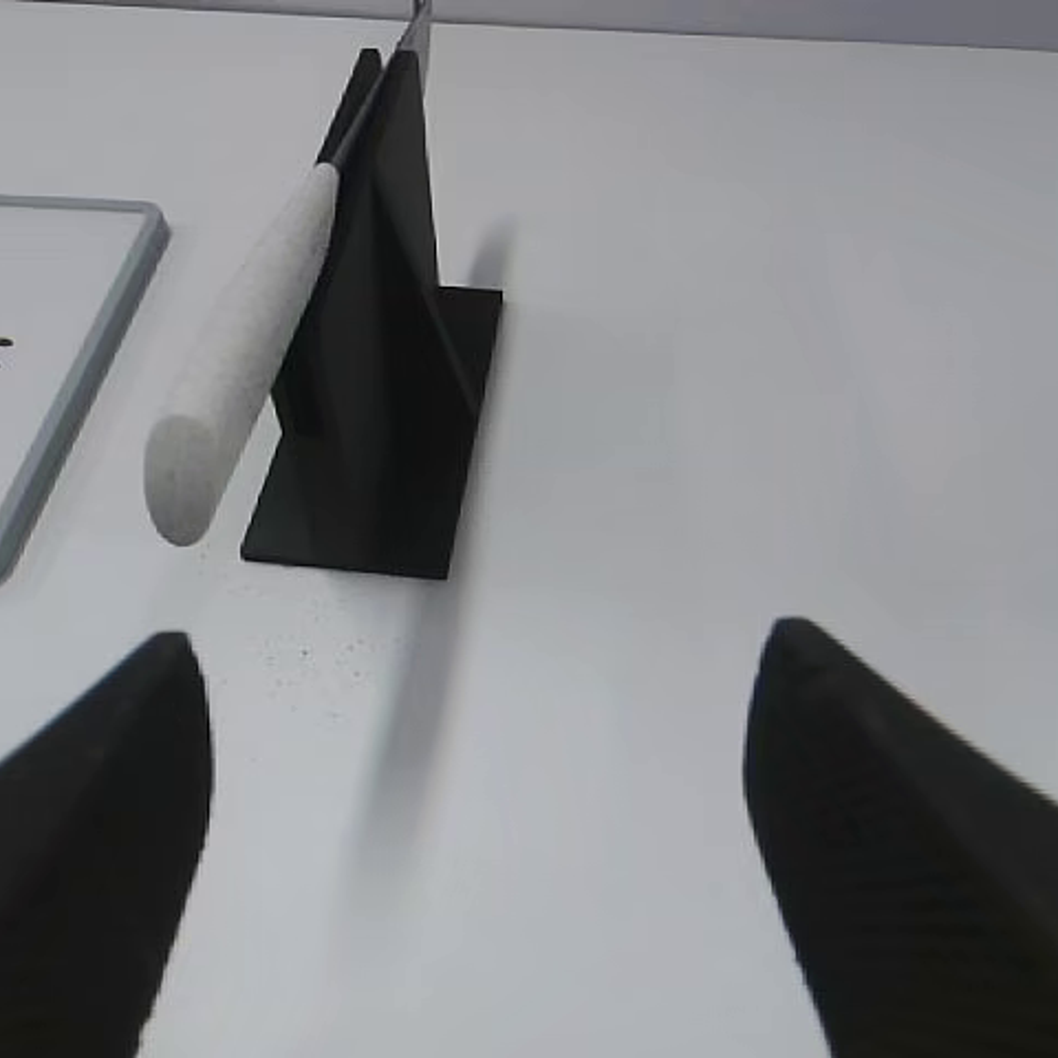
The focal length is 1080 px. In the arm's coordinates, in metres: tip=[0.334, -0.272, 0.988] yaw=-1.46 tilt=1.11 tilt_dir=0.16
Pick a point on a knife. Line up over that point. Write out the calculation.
Knife: pixel (239, 355)
Spot straight below the gripper: below the image
Error right in the image: about -0.063 m
Error up in the image: about 0.135 m
Image right, in the arm's axes = (cos(yaw), sin(yaw)) = (cos(-1.46), sin(-1.46)) = (0.111, -0.994)
Image up, in the arm's axes = (-sin(yaw), cos(yaw)) = (0.994, 0.111)
Move = error right * image right + error up * image up = -0.063 * (0.111, -0.994) + 0.135 * (0.994, 0.111) = (0.127, 0.078) m
Goal = tip + move = (0.334, -0.272) + (0.127, 0.078) = (0.461, -0.194) m
Length of the move = sqrt(0.127^2 + 0.078^2) = 0.149 m
Lined up before the move (within 0.02 m)? 0.149 >= 0.02, so no
